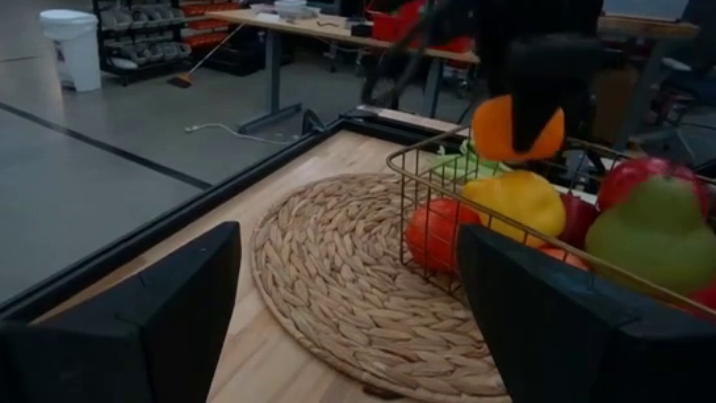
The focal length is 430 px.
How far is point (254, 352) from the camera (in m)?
0.356
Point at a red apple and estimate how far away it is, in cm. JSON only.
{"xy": [581, 212], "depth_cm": 41.9}
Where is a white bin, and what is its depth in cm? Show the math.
Pixel: (70, 26)
Edges: (68, 11), (72, 87)
Size in pixels = √((72 − 68)² + (87 − 11)²) = 76 px
Real size ≈ 60.9 cm
Depth = focal length × real size ÷ size in pixels = 430 × 60.9 ÷ 76 = 344.6 cm
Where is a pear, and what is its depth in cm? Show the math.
Pixel: (650, 234)
Edges: (641, 277), (684, 182)
Size in pixels = √((684 − 641)² + (277 − 182)²) = 104 px
Real size ≈ 7.4 cm
Depth = focal length × real size ÷ size in pixels = 430 × 7.4 ÷ 104 = 30.6 cm
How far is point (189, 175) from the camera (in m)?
2.451
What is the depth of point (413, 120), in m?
0.914
